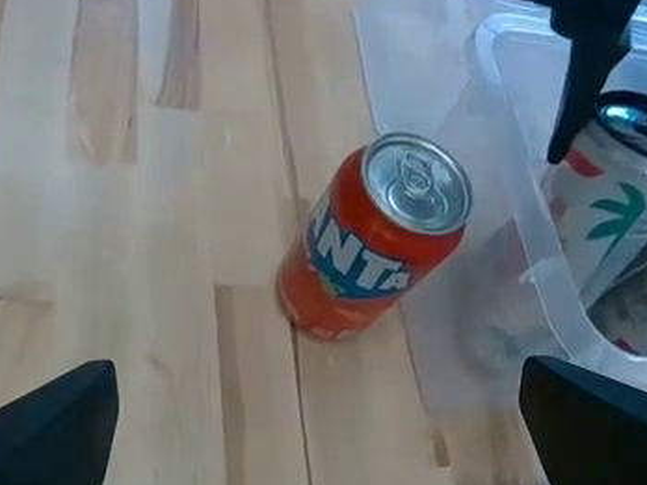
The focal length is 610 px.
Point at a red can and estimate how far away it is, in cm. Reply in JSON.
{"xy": [382, 233], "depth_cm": 25.8}
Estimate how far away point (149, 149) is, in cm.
38.0
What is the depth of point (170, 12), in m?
0.434
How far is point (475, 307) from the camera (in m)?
0.399
